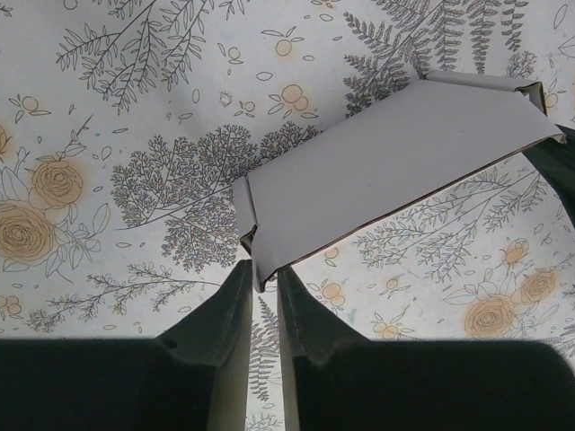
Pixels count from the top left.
How far back from the lens is pixel (374, 268)?
10.4 in.
Quick one: depth of pixel (499, 195)?
10.2 in.
Pixel (132, 195) and pixel (226, 126): distance?
2.7 in.
Which of pixel (544, 231) and pixel (226, 126) is at the greater distance from the camera?
Pixel (544, 231).
